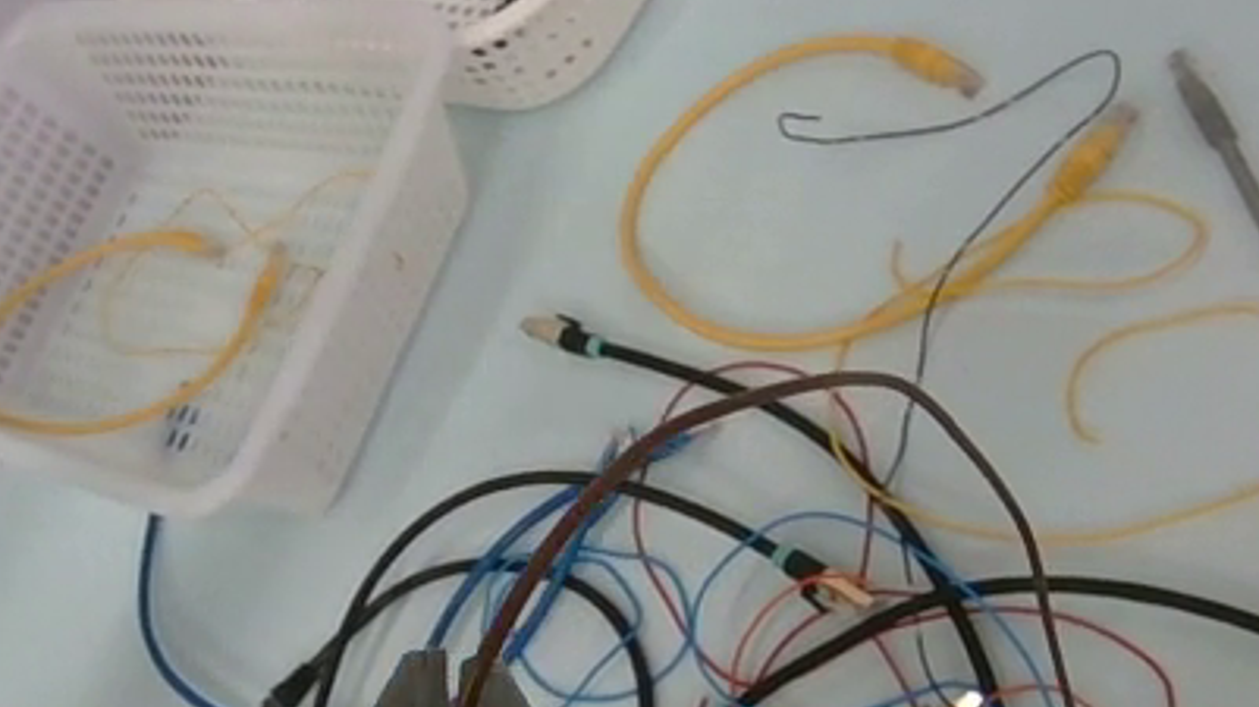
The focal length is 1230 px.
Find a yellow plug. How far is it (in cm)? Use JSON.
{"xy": [1097, 149], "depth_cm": 48.4}
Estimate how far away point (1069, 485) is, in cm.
45.3
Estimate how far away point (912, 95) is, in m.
0.54
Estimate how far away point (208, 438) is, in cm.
66.8
